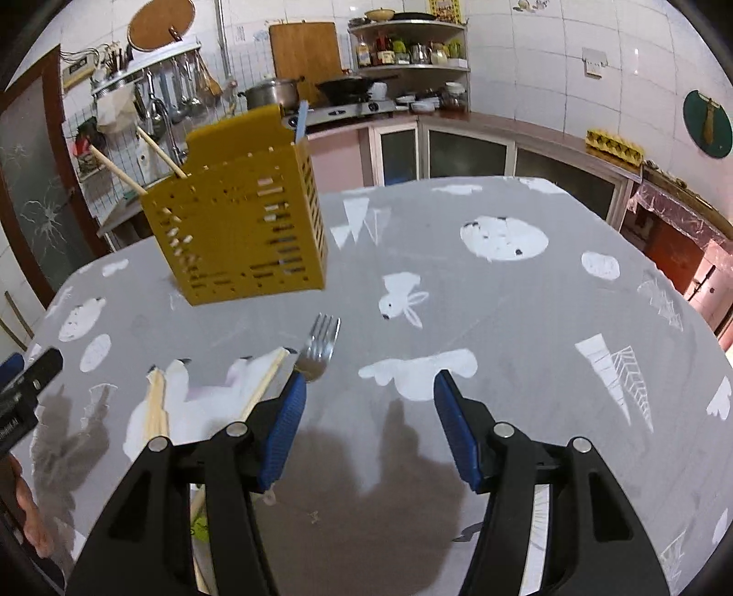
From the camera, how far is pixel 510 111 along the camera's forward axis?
50.23 inches

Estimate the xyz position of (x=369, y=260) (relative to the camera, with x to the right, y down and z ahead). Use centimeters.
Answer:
(0.2, -4.0, 27.9)

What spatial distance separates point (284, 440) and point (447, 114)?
1.64m

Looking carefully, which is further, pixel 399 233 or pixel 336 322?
pixel 399 233

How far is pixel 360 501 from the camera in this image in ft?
0.41

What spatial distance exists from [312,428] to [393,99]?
2.04m

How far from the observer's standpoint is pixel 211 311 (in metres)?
0.25

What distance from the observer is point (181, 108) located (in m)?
0.90

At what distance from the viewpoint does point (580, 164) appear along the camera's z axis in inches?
29.23

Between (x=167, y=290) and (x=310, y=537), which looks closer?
(x=310, y=537)

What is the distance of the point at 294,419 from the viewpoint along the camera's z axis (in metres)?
0.10

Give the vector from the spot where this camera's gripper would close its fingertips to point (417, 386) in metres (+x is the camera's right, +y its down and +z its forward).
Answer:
(0.031, 0.019, 0.045)

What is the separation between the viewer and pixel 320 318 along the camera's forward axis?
0.748 feet

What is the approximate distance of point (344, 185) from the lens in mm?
1284

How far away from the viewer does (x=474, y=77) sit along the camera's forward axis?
1.29 m

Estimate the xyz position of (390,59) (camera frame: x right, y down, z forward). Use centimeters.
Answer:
(14.0, -148.6, 126.0)

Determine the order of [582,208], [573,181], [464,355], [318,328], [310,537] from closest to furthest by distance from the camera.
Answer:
[310,537] → [464,355] → [318,328] → [582,208] → [573,181]

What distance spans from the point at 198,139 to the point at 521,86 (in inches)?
69.86

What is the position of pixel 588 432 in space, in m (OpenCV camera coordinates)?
(0.143, 0.085, 0.126)

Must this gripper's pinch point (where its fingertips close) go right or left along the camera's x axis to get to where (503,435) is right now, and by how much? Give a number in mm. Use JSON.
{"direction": "right", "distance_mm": 39}

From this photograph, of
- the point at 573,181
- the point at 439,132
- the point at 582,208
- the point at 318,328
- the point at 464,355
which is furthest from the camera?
the point at 439,132

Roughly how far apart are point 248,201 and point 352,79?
1314 millimetres

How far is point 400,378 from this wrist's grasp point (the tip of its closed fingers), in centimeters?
5.7

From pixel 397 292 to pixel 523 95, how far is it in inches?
68.78

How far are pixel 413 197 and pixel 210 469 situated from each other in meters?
0.38

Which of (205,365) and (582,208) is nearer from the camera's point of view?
(205,365)

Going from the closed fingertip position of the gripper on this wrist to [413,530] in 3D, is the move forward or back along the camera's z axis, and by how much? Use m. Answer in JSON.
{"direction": "back", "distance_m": 0.021}
